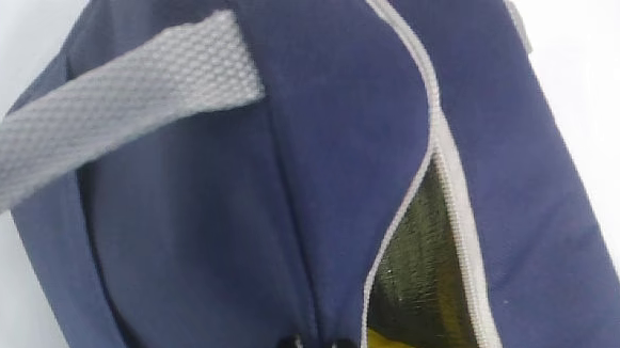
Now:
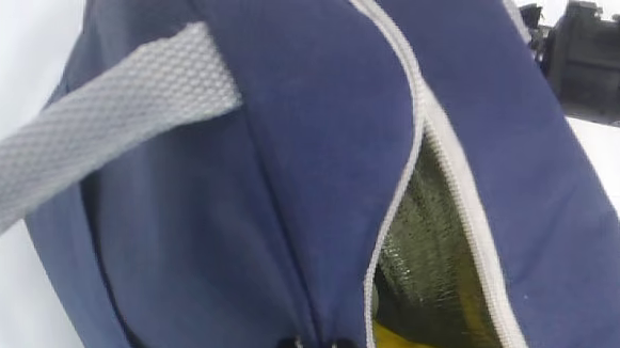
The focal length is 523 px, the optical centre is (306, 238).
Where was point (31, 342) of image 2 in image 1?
[7, 317]
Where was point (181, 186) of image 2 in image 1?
[177, 171]
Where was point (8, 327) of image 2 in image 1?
out of view
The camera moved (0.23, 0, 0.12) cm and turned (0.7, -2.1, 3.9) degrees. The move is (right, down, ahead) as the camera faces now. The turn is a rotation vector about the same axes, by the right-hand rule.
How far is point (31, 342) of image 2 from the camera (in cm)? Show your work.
Same point in image 1: (7, 317)
Lens distortion: small
Corrected for the turn = (7, 317) rotated by (-0.7, 2.1, -3.9) degrees = (37, 341)
Parallax in x = 37 - 31 = 6 px, too small to triangulate
Estimated depth: about 24.9 cm
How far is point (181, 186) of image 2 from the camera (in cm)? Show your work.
Same point in image 1: (177, 171)
Lens distortion: small
Corrected for the turn = (177, 171) rotated by (-0.7, 2.1, -3.9) degrees = (193, 186)
Parallax in x = 193 - 181 = 12 px
Pixels from centre = 193 - 306 = -113 px
Depth = (focal length * move right - pixels from centre * move ahead) / parallax = (523 * 0.23 - (-113) * 0.12) / 12 = (120.29 - (-13.56)) / 12 = 133.85 / 12 = 11.2 cm
